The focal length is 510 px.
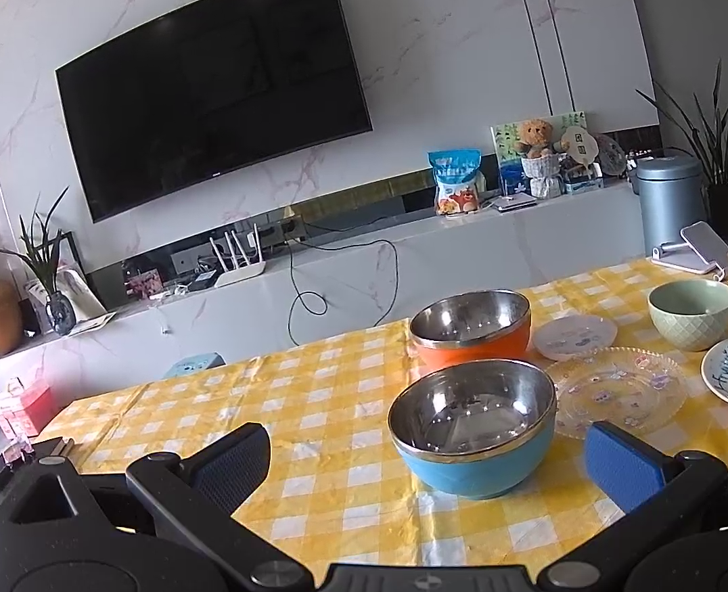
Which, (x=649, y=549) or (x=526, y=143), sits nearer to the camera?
(x=649, y=549)

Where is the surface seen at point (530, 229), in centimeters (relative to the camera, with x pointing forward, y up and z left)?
(169.7, 23.8, -58.1)

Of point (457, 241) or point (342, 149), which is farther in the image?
point (342, 149)

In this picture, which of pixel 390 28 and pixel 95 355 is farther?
pixel 95 355

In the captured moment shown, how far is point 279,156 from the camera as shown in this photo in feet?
5.944

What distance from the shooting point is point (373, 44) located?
175.0cm

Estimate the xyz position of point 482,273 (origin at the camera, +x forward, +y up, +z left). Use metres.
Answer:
(1.750, 0.080, -0.415)

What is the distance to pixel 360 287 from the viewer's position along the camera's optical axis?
5.825 feet

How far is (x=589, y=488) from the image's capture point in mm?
327

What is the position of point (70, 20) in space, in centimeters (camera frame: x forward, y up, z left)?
(171.5, 120.4, 133.9)

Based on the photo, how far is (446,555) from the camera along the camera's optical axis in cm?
31.3

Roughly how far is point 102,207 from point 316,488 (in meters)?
1.874

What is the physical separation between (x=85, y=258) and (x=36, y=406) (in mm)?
691

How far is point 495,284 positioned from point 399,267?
0.349m

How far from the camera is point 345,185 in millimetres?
1929

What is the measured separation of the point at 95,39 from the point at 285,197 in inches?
44.73

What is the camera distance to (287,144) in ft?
5.887

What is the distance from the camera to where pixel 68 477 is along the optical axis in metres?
0.086

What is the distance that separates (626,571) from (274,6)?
6.422 ft

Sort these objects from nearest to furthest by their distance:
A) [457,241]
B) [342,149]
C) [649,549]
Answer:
[649,549] → [457,241] → [342,149]

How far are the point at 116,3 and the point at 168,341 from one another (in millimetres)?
1445

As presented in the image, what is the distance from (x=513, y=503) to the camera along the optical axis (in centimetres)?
34.0

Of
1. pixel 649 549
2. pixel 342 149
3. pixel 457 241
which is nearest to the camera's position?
pixel 649 549
